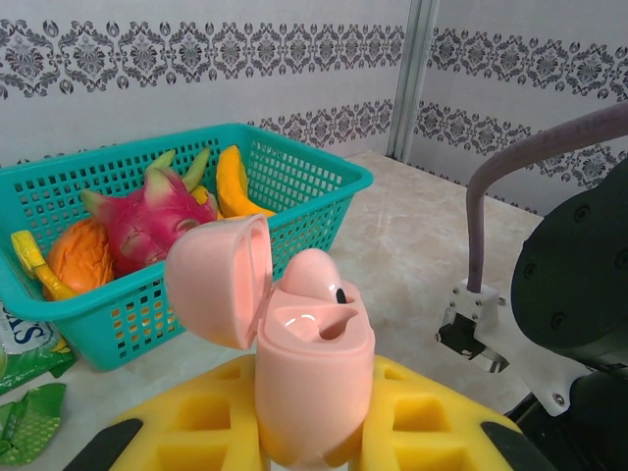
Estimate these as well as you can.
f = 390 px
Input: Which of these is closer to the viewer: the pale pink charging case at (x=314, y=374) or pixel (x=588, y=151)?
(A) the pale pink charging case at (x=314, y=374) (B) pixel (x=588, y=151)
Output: A
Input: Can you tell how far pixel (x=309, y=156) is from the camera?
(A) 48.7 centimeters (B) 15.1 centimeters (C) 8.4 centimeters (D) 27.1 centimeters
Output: A
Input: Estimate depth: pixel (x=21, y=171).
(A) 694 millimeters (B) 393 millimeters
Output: B
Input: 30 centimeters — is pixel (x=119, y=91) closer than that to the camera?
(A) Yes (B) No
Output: B
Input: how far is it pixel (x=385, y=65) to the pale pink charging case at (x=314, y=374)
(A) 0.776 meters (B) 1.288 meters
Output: A
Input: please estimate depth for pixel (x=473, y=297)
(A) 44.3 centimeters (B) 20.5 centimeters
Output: B
